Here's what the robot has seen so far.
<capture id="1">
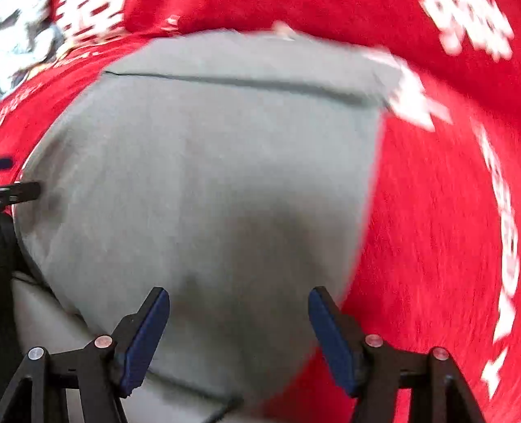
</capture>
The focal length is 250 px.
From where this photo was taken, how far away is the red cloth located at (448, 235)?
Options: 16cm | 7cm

16cm

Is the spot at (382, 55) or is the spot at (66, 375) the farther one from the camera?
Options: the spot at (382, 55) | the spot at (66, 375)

the spot at (382, 55)

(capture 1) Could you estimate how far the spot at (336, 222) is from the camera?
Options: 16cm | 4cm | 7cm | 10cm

16cm

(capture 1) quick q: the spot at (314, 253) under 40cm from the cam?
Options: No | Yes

Yes

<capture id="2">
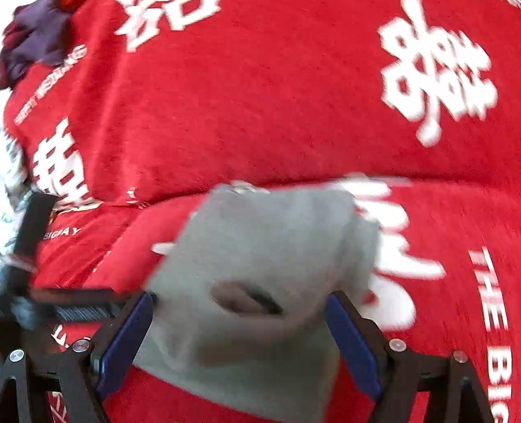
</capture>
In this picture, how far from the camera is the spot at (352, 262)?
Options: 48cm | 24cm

24cm

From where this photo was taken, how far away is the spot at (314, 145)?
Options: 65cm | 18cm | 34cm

34cm

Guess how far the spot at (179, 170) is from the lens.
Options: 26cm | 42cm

42cm

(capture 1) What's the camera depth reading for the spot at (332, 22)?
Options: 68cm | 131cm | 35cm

35cm

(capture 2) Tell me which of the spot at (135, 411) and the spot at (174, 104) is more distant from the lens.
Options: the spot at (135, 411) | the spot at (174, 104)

the spot at (174, 104)

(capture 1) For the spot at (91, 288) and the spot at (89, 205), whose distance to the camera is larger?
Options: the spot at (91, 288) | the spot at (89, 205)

the spot at (89, 205)

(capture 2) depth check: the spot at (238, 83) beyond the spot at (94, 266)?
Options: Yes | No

No

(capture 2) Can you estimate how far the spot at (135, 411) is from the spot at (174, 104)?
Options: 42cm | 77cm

42cm

